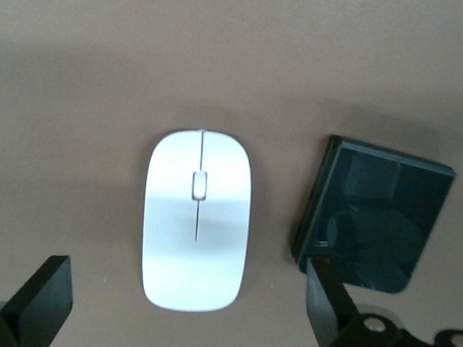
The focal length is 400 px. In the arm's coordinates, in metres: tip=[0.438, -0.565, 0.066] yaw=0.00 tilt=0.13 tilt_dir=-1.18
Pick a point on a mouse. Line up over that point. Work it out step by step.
Mouse: at (196, 220)
Going straight down, the gripper lands at: (190, 229)
Gap right in the picture ≈ 0.003 m
Gap up in the picture ≈ 0.005 m
Picture right, in the arm's axes = (cos(yaw), sin(yaw)) = (cos(0.00), sin(0.00)) = (1.000, 0.000)
Picture up, in the arm's axes = (-sin(yaw), cos(yaw)) = (0.000, 1.000)
Move = gap right × picture right + gap up × picture up = 0.003 × (1.000, 0.000) + 0.005 × (0.000, 1.000) = (0.003, 0.005) m
New position = tip + move = (0.438, -0.565) + (0.003, 0.005) = (0.441, -0.560) m
Distance to move = √(0.003² + 0.005²) = 0.006 m
Lined up before moving (within 0.02 m)? 0.006 < 0.02, so yes
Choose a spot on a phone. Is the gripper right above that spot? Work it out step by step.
Phone: at (375, 213)
Going straight down, the gripper lands at: (190, 229)
Gap right in the picture ≈ 0.102 m
Gap up in the picture ≈ 0.001 m
Picture right, in the arm's axes = (cos(yaw), sin(yaw)) = (cos(0.00), sin(0.00)) = (1.000, 0.000)
Picture up, in the arm's axes = (-sin(yaw), cos(yaw)) = (0.000, 1.000)
Move = gap right × picture right + gap up × picture up = 0.102 × (1.000, 0.000) + 0.001 × (0.000, 1.000) = (0.102, 0.001) m
New position = tip + move = (0.438, -0.565) + (0.102, 0.001) = (0.540, -0.564) m
Distance to move = √(0.102² + 0.001²) = 0.102 m
Lined up (within 0.02 m)? 0.102 ≥ 0.02, so no
